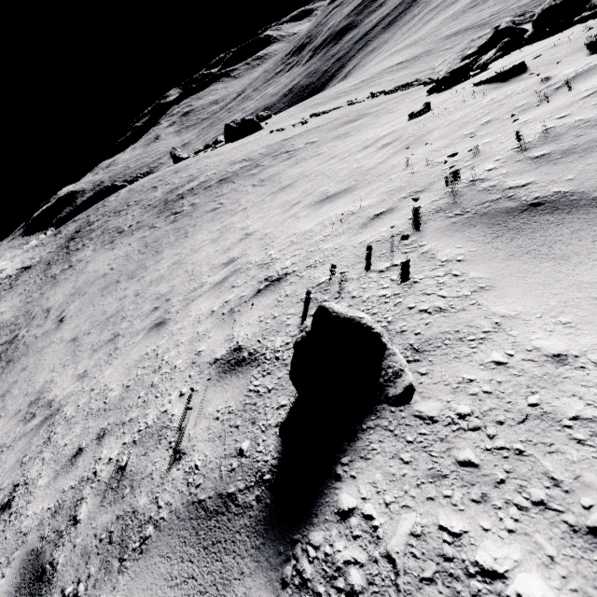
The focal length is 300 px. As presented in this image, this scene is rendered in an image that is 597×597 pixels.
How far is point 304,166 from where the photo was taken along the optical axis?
11.3 m

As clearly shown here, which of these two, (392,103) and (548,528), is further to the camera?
(392,103)

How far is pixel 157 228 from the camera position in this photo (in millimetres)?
17547

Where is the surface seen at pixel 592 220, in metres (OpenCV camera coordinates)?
(1.60, -0.42, 1.63)

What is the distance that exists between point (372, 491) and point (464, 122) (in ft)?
17.0

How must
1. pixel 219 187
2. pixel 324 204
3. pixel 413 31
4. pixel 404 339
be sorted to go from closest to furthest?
1. pixel 404 339
2. pixel 324 204
3. pixel 219 187
4. pixel 413 31

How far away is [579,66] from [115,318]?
10.5 meters

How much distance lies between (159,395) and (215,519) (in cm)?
177

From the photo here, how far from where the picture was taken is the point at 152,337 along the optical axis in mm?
5129

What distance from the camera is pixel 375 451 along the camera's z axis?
3.91ft

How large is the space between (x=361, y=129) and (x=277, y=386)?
517 inches

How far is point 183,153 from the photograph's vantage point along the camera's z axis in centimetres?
5216

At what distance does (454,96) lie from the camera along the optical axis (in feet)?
23.1

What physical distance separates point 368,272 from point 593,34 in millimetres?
8327

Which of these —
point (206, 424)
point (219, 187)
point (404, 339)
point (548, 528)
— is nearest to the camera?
point (548, 528)

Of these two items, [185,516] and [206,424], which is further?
[206,424]

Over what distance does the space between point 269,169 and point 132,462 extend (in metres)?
14.8

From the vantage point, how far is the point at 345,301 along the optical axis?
2066 millimetres

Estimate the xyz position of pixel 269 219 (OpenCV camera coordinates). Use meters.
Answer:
(-0.72, -1.93, 7.30)

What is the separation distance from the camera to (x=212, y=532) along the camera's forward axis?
1408mm

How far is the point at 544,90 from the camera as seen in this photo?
3.58m

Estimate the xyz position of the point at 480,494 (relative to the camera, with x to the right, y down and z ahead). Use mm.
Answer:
(548, 590, 896)

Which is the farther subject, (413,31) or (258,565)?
(413,31)
